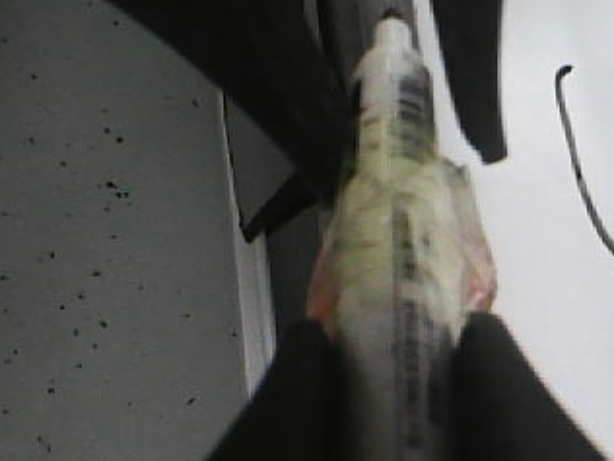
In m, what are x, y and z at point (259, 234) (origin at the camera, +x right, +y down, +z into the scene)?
(-0.032, 0.002, 0.663)

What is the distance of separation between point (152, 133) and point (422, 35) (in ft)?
2.684

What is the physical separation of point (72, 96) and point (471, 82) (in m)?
1.001

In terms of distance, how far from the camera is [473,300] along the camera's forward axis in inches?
5.08

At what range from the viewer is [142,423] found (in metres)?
1.046

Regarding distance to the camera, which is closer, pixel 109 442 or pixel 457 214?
pixel 457 214

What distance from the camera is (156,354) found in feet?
3.483

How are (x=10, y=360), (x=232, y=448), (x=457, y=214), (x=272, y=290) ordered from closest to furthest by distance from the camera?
(x=232, y=448) → (x=457, y=214) → (x=272, y=290) → (x=10, y=360)

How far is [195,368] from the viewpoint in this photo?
1.069m

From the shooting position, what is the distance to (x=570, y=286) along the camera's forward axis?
28.2cm

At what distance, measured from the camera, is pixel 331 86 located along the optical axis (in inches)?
6.04

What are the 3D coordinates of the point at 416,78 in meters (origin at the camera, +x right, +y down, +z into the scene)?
(0.018, -0.025, 0.155)

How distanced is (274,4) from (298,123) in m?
0.018

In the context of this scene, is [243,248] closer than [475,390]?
No

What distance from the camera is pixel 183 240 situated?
109.2 cm

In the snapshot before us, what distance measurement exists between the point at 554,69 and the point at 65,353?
0.836 meters

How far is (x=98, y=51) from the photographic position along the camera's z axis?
3.632ft

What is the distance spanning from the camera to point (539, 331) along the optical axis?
0.947ft

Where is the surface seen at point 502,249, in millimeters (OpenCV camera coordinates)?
(61, 6, 297)

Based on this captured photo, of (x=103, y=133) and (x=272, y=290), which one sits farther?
(x=103, y=133)

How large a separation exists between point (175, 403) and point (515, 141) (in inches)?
32.18

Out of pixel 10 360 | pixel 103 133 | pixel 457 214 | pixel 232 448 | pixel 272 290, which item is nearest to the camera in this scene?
pixel 232 448

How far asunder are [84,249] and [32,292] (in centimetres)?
6.7
